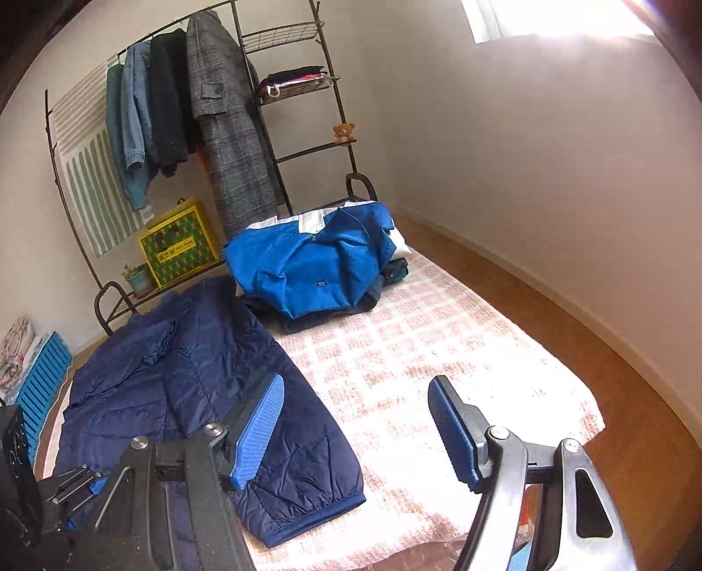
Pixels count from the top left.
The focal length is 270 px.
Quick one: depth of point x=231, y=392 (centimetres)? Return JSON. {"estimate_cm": 33.2}
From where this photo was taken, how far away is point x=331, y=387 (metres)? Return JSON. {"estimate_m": 0.329}
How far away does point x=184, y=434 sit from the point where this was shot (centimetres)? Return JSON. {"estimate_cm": 27.7}
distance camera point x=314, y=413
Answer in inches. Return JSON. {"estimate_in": 11.1}
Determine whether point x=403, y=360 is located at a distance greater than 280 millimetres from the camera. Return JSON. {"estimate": true}
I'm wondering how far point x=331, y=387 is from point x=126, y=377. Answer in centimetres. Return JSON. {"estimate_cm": 42.5}
